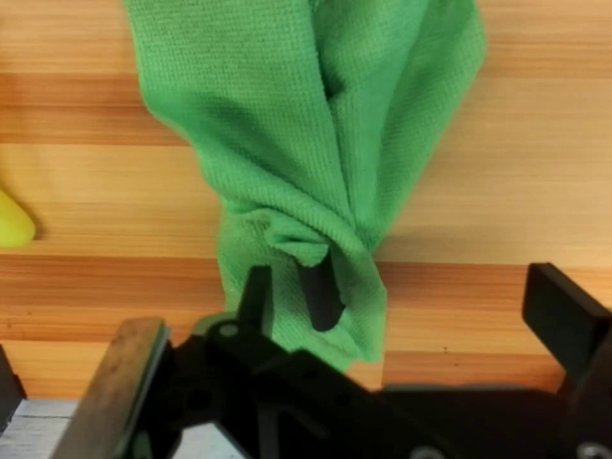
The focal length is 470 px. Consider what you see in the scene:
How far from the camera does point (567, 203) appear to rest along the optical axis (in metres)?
0.182

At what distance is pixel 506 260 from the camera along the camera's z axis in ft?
0.642

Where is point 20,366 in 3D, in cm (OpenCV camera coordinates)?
(-16.9, 8.2, 28.4)

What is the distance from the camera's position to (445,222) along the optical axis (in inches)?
7.52

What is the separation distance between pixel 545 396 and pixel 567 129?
0.114 metres

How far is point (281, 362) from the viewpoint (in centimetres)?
9.5

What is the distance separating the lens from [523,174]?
0.178 metres

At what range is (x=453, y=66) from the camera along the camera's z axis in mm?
152

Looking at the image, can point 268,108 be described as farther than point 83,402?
Yes

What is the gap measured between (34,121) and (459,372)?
0.226m

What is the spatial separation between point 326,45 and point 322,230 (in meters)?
0.063

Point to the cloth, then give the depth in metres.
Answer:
[246,127], 0.165 metres

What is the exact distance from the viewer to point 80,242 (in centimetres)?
23.2

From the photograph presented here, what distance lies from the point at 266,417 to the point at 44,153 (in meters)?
0.172

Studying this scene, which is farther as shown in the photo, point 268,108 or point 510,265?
point 510,265

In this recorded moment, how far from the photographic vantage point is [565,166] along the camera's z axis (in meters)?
0.175

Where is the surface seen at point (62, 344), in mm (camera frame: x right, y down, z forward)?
(-138, 65, 271)

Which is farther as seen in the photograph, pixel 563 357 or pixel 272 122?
pixel 272 122
